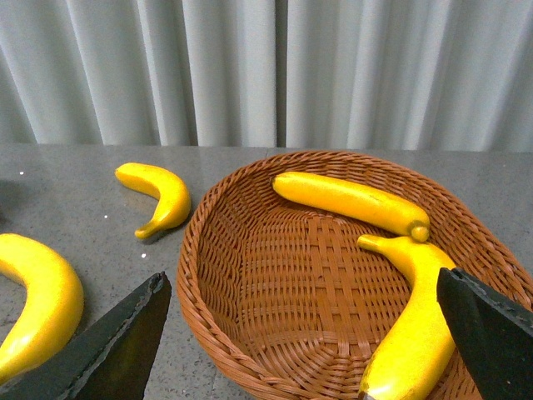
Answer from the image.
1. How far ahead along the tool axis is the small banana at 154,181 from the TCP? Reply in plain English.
The approach-axis offset between the TCP and the small banana at 154,181 is 0.324m.
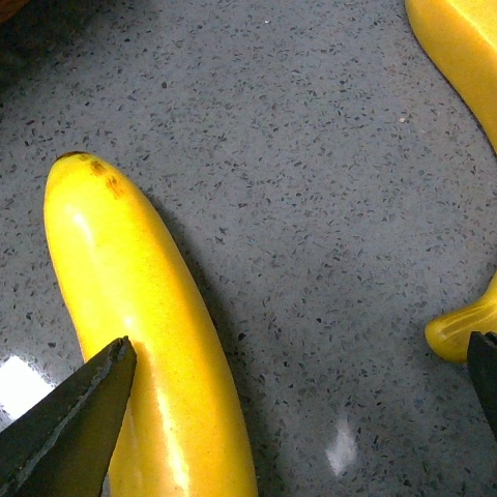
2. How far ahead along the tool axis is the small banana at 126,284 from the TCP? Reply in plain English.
The approach-axis offset between the TCP and the small banana at 126,284 is 0.018m.
